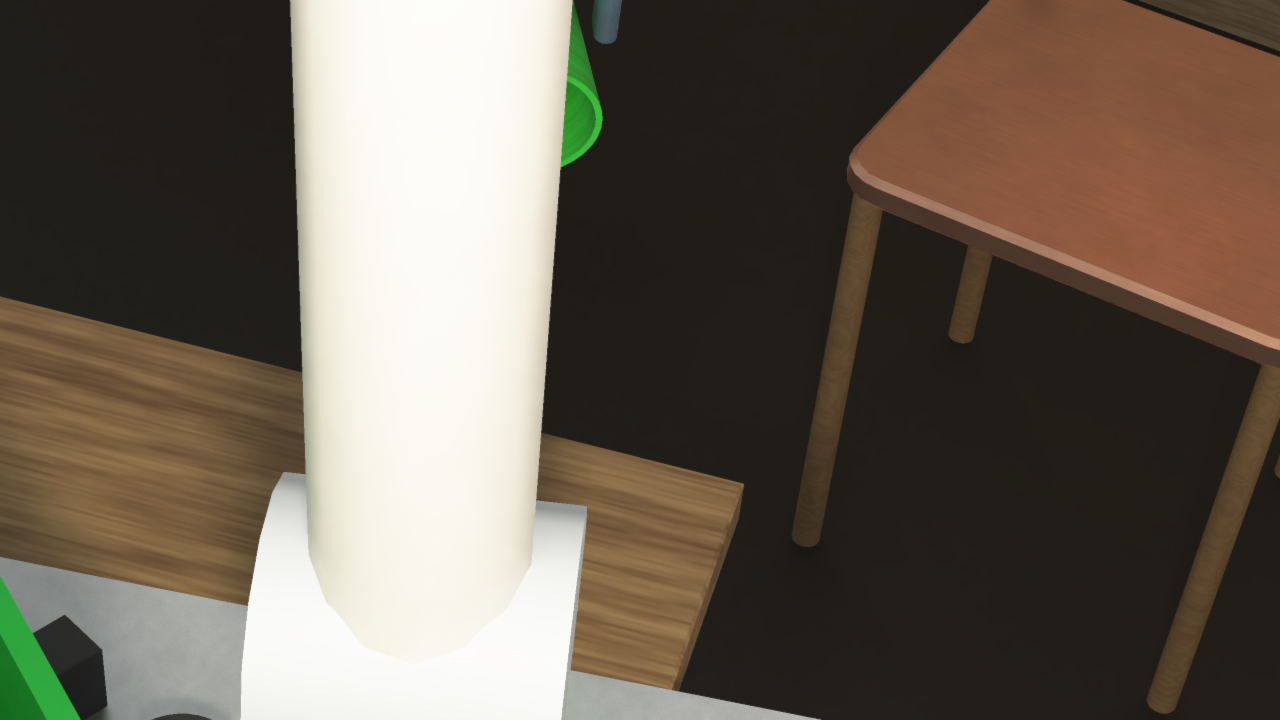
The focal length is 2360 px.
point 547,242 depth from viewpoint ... 75.1 centimeters
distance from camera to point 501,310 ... 74.8 centimeters
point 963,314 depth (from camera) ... 257.5 centimeters
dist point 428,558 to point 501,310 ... 11.7 centimeters
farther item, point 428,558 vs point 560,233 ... Point 560,233
